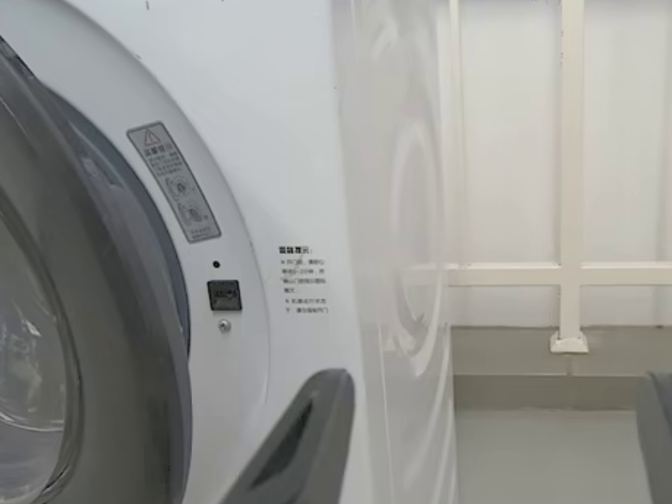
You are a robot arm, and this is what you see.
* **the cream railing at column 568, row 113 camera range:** 1304 millimetres
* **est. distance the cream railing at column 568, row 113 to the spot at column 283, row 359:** 969 millimetres
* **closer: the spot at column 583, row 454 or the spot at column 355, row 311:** The spot at column 355, row 311
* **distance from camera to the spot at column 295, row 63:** 469 millimetres
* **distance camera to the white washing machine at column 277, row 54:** 471 millimetres
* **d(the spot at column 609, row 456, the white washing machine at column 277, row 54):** 945 millimetres
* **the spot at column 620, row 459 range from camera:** 1119 millimetres
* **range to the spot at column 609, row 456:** 1133 millimetres
